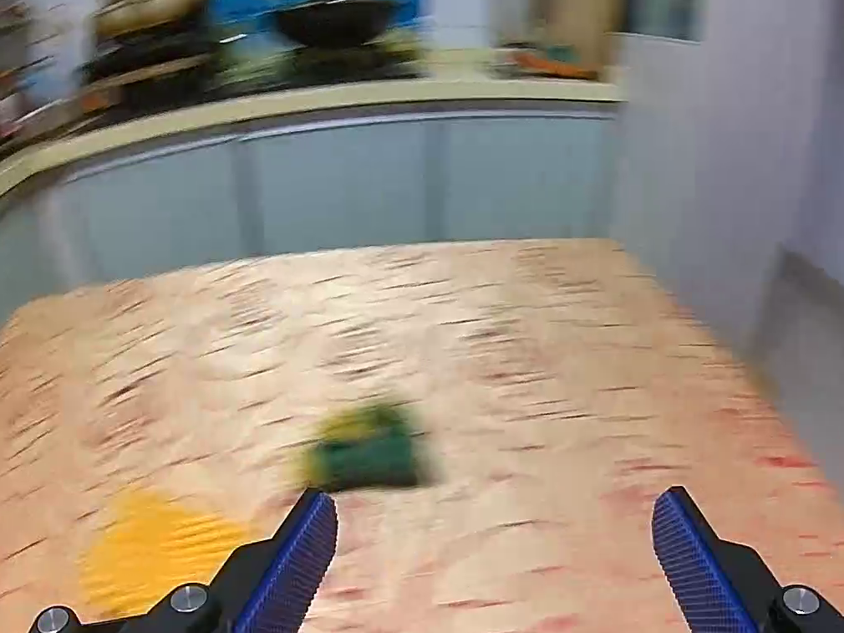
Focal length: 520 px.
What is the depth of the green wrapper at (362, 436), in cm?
26.6
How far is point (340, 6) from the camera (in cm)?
80.4
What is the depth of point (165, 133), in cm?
72.0
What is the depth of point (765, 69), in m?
0.72
